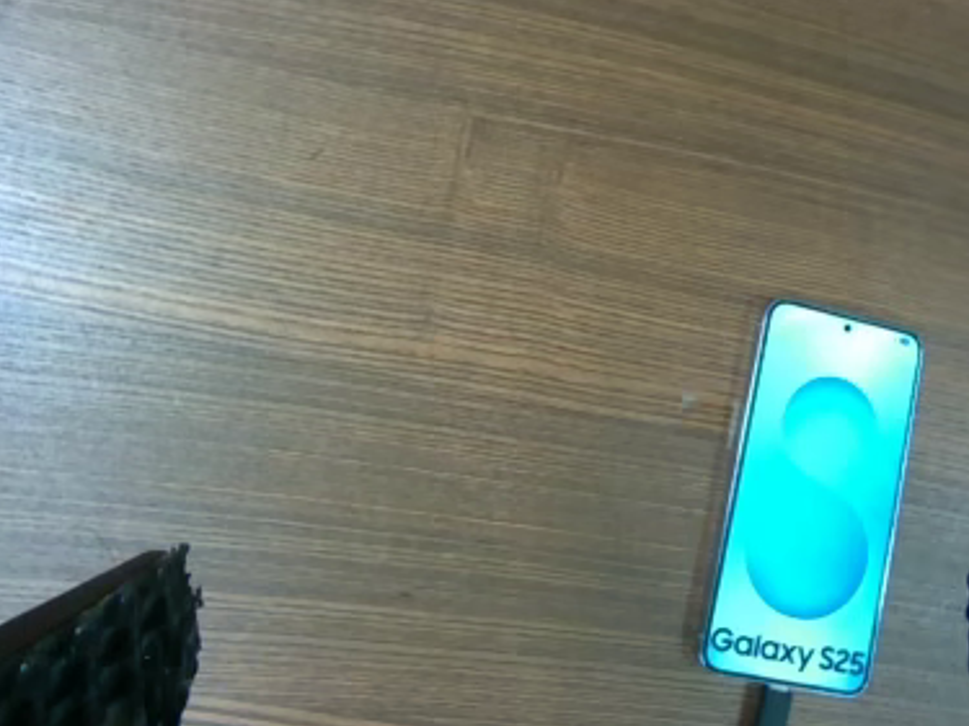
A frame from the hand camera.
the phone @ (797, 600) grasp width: 3 inches.
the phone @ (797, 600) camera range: 13 inches.
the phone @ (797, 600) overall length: 6 inches.
